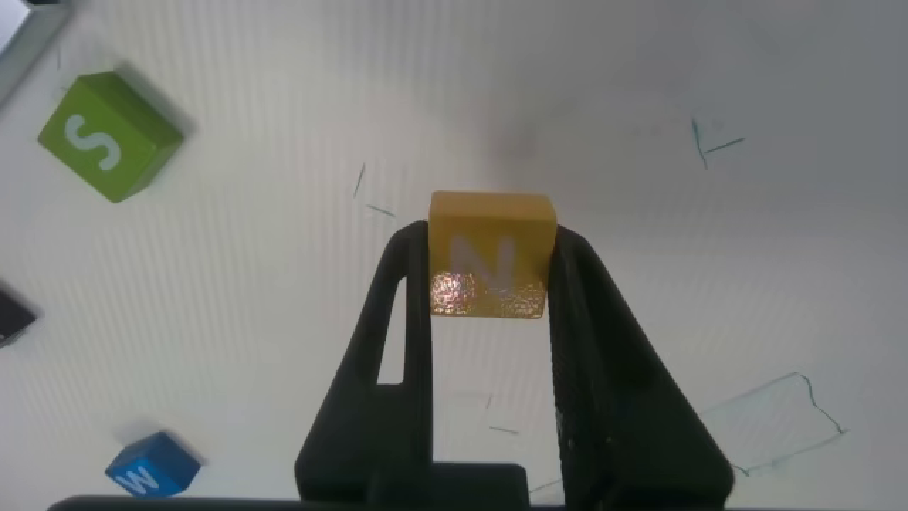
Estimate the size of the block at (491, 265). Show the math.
Physical size ~ 3.1 cm
Opposite edges: (489, 315), (494, 193)
Size in pixels = sqrt((494 - 489)**2 + (315 - 193)**2) = 122 px
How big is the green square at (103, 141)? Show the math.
Physical size ~ 3.2 cm
Opposite edges: (77, 174), (139, 98)
Size in pixels = sqrt((139 - 77)**2 + (174 - 98)**2) = 98 px
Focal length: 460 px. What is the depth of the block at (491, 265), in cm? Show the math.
Depth = focal length * physical size / size in pixels = 460 * 3.1 / 122 = 11.7 cm
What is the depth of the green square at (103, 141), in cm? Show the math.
Depth = focal length * physical size / size in pixels = 460 * 3.2 / 98 = 15.0 cm
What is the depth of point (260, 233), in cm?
17.4
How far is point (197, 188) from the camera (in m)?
0.17
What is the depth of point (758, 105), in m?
0.14
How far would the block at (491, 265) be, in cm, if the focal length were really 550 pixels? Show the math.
Depth = focal length * physical size / size in pixels = 550 * 3.1 / 122 = 14.0 cm
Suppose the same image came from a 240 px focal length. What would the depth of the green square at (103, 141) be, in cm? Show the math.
Depth = focal length * physical size / size in pixels = 240 * 3.2 / 98 = 7.8 cm
